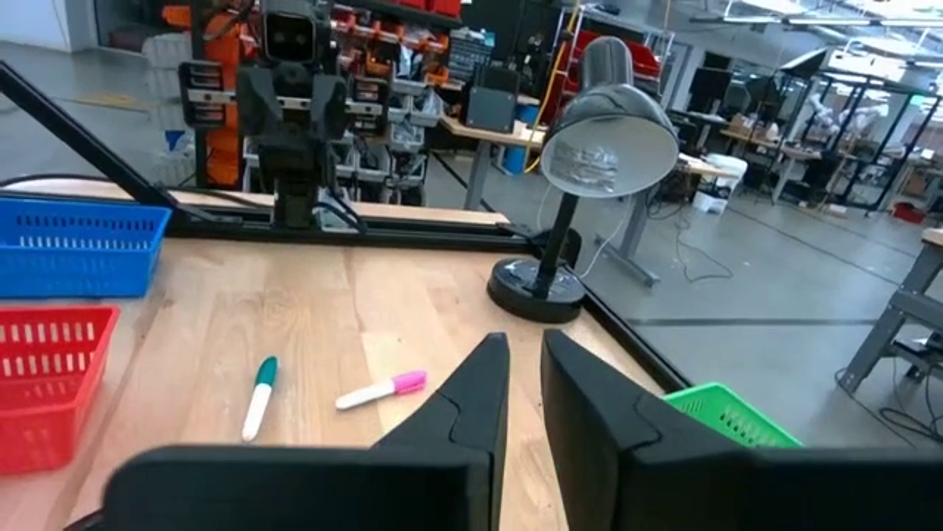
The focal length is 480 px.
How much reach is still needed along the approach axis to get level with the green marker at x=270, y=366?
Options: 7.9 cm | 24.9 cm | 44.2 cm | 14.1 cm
24.9 cm
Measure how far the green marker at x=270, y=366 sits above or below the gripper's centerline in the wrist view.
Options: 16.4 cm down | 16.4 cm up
16.4 cm down
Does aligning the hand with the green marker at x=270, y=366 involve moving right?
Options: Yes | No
No
